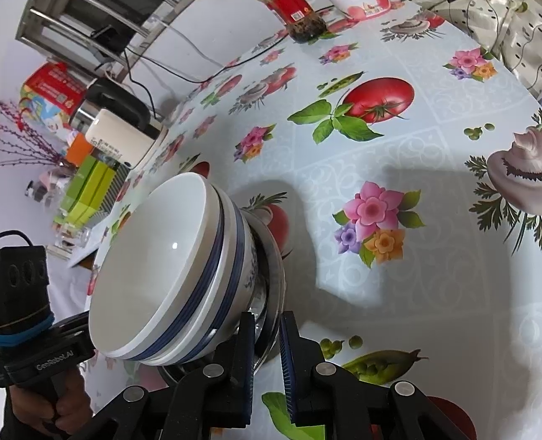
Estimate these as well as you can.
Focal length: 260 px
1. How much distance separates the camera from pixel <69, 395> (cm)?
Pixel <69, 395> sits 13.0cm from the camera.
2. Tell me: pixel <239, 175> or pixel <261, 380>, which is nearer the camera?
Of pixel <239, 175> and pixel <261, 380>, the one in front from the camera's view is pixel <261, 380>.
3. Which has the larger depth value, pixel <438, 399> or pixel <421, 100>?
Of pixel <438, 399> and pixel <421, 100>, the one with the larger depth is pixel <421, 100>.
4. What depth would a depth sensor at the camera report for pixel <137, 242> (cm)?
The distance between the lens and pixel <137, 242> is 16.3cm.
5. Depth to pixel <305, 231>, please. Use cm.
Looking through the camera, pixel <305, 231> is about 17.8cm away.
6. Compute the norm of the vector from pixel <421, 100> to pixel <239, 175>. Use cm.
The real-world distance between pixel <421, 100> and pixel <239, 175> is approximately 19.0cm.
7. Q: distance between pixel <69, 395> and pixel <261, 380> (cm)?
The real-world distance between pixel <69, 395> and pixel <261, 380> is approximately 17.6cm.
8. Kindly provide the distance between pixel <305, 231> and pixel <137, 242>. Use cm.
As the crow flies, pixel <305, 231> to pixel <137, 242> is 11.8cm.
